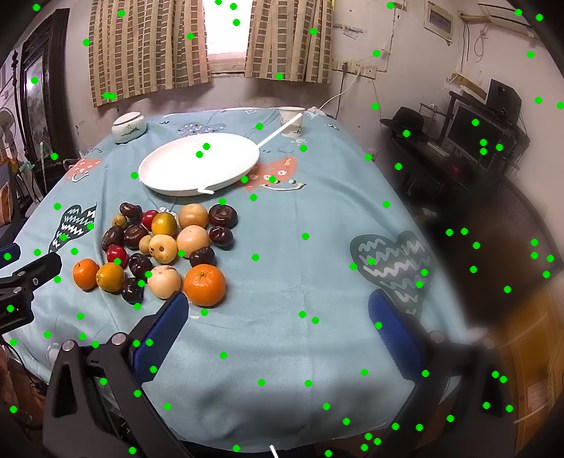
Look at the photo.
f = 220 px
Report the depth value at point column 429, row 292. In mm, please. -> Point column 429, row 292 sits about 208 mm away.
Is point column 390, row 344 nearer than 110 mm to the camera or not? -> Yep.
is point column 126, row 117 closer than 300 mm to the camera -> Nope.
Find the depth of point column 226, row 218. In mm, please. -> Somewhere near 301 mm.
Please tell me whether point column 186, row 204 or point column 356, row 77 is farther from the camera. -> Point column 356, row 77 is the more distant one.
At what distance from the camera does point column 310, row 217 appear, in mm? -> It's about 327 mm away.
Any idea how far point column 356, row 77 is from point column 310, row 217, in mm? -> ~1217 mm
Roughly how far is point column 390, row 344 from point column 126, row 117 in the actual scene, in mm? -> It's about 864 mm.
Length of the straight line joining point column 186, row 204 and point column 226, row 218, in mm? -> The distance is about 97 mm.
